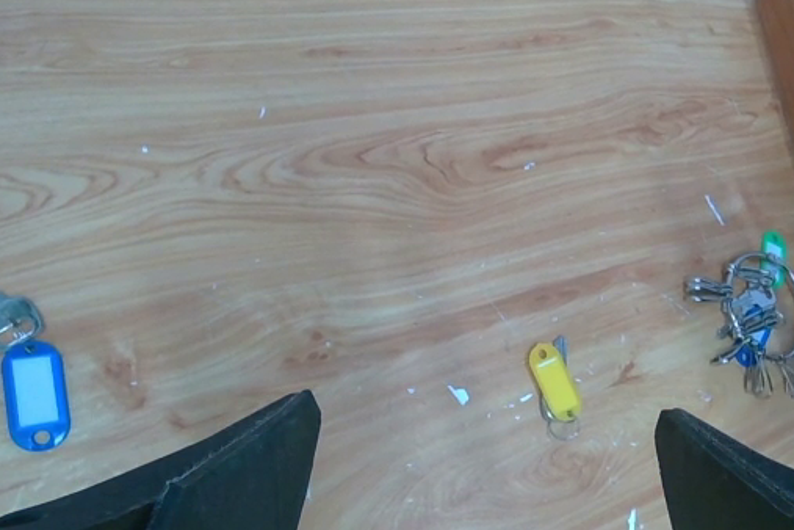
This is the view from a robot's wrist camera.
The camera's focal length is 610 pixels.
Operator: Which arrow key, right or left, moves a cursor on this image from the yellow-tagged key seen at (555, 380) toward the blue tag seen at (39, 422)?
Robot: left
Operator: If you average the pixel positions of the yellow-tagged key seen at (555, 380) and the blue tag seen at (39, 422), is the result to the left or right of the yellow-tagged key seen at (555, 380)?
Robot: left
